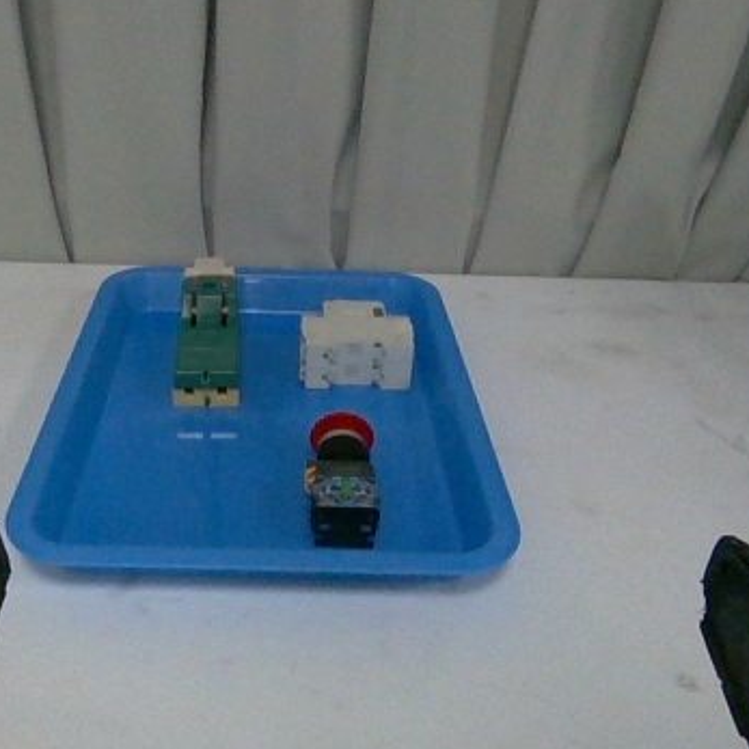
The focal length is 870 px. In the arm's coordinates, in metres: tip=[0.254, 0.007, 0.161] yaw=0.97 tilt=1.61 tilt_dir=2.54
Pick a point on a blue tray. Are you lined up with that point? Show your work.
Blue tray: at (141, 484)
Where the gripper would land if lowered straight down: below the image
Gap right in the image ≈ -0.075 m
Gap up in the image ≈ 0.333 m
Image right, in the arm's axes = (cos(yaw), sin(yaw)) = (cos(0.97), sin(0.97)) = (0.565, 0.825)
Image up, in the arm's axes = (-sin(yaw), cos(yaw)) = (-0.825, 0.565)
Move = gap right · image right + gap up · image up = -0.075 · (0.565, 0.825) + 0.333 · (-0.825, 0.565) = (-0.317, 0.126) m
Goal = tip + move = (0.254, 0.007) + (-0.317, 0.126) = (-0.063, 0.133) m
Distance to move = √((-0.317)² + 0.126²) = 0.341 m
Lined up (within 0.02 m)? 0.341 ≥ 0.02, so no
